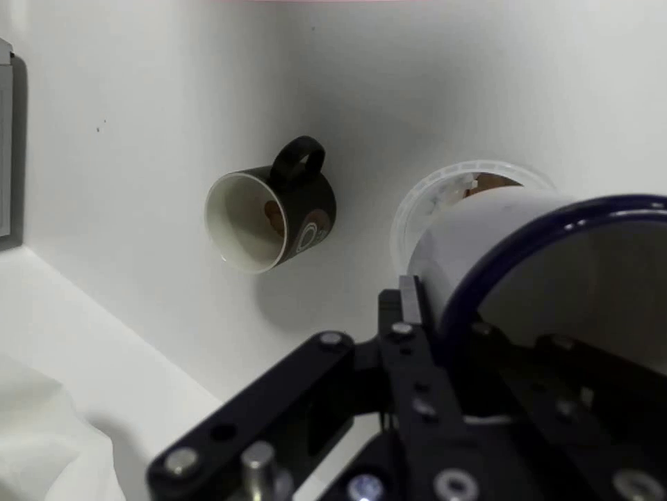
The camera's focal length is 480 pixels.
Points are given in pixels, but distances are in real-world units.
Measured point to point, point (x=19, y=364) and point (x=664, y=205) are 49 centimetres apart.
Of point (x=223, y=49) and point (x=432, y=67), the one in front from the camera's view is point (x=432, y=67).
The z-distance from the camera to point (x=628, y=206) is 12 centimetres.
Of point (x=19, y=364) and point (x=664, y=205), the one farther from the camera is point (x=19, y=364).
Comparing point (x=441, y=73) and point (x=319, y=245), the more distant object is point (x=319, y=245).
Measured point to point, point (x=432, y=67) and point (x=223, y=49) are 22 centimetres apart.
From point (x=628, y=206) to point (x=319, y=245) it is 38 centimetres.
